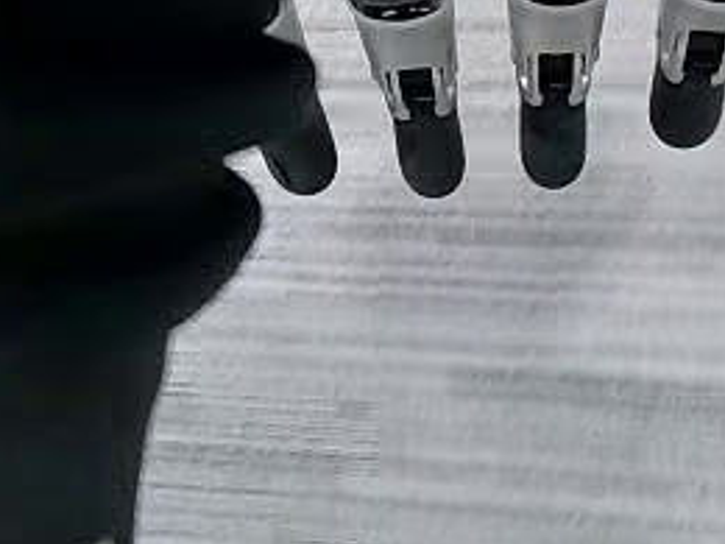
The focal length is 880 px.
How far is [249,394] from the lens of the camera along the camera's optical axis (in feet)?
2.07

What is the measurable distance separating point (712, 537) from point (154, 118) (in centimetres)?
53.4

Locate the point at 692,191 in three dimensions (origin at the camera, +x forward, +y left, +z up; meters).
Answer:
(0.549, -0.217, 0.053)

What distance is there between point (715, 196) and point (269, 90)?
531 mm

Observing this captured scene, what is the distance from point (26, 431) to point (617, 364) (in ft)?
1.71

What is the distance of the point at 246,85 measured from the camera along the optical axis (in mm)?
66

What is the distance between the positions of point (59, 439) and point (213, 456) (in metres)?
0.58

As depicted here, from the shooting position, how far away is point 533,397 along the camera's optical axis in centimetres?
56.0

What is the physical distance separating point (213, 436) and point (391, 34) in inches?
20.25

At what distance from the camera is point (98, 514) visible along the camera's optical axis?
7.5 centimetres

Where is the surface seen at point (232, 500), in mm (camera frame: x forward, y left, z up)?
(621, 83, -151)

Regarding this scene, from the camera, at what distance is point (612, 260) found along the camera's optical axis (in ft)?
1.83

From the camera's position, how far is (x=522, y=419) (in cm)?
56.0

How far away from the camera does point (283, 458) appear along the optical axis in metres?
0.61

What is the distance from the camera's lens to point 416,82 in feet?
0.60

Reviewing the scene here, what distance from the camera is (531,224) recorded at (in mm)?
583

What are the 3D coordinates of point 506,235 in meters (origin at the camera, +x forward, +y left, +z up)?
(0.587, -0.097, 0.025)
